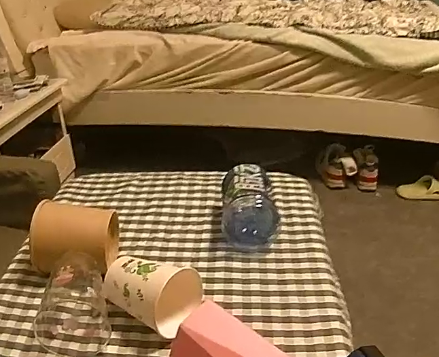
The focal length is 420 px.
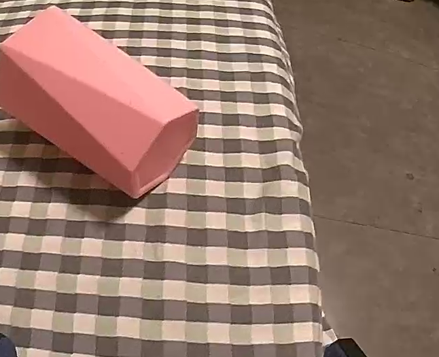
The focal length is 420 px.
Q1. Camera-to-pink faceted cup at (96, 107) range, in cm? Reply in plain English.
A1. The range from the camera to the pink faceted cup at (96, 107) is 17.5 cm.

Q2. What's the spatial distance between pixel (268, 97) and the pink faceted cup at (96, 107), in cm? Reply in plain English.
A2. The Euclidean distance from pixel (268, 97) to the pink faceted cup at (96, 107) measures 12.0 cm.

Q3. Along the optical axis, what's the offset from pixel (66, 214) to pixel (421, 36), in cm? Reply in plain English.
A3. The distance from the camera to pixel (421, 36) exceeds that to pixel (66, 214) by 105.8 cm.

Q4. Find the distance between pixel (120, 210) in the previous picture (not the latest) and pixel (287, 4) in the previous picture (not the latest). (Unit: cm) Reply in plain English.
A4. Between pixel (120, 210) in the previous picture (not the latest) and pixel (287, 4) in the previous picture (not the latest), the distance is 133.8 cm.

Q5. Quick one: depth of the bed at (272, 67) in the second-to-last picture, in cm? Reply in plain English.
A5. The range from the camera to the bed at (272, 67) in the second-to-last picture is 146.0 cm.

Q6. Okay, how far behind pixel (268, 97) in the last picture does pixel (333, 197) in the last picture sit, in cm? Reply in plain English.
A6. Behind pixel (268, 97) in the last picture, at a greater camera distance, sits pixel (333, 197) in the last picture, by 59.3 cm.

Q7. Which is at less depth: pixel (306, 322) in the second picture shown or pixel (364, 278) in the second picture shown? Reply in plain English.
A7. The nearer to the camera, of pixel (306, 322) in the second picture shown and pixel (364, 278) in the second picture shown, is pixel (306, 322) in the second picture shown.

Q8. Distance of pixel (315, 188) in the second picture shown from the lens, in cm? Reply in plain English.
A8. The distance between the lens and pixel (315, 188) in the second picture shown is 85.7 cm.

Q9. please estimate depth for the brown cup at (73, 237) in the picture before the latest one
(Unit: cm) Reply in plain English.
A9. From where the picture was taken, the brown cup at (73, 237) in the picture before the latest one is about 42.9 cm away.

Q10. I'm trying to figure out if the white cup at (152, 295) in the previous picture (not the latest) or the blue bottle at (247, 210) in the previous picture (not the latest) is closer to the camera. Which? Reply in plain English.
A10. Of the two, the white cup at (152, 295) in the previous picture (not the latest) and the blue bottle at (247, 210) in the previous picture (not the latest), the one nearest the camera is the white cup.

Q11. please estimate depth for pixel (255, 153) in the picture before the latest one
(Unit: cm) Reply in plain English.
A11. The distance from the camera to pixel (255, 153) in the picture before the latest one is 183.4 cm.

